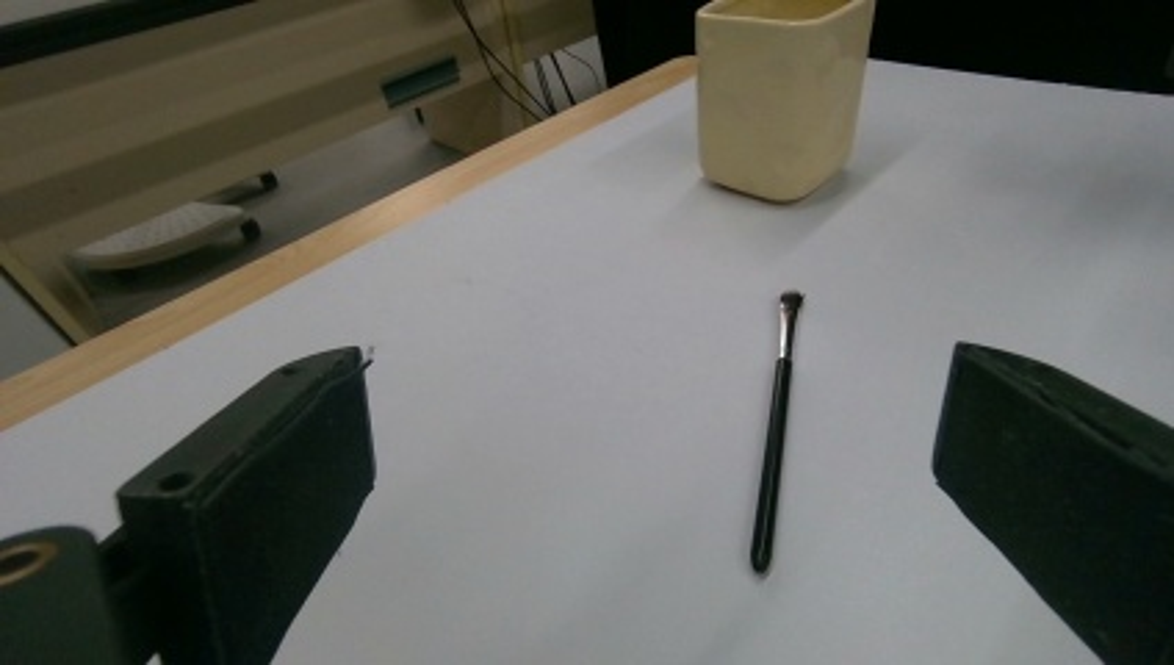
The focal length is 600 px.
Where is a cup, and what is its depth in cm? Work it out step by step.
Pixel: (782, 92)
Edge pixels: (699, 101), (859, 101)
Span in the image = 859 − 699 = 160 px
Physical span ≈ 9.7 cm
Depth = focal length × physical span ÷ span in the image = 600 × 9.7 ÷ 160 = 36.4 cm
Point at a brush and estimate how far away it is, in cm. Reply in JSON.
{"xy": [776, 428], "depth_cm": 24.6}
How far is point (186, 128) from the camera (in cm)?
118.8
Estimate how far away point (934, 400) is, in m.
0.251
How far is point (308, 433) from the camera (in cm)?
7.4
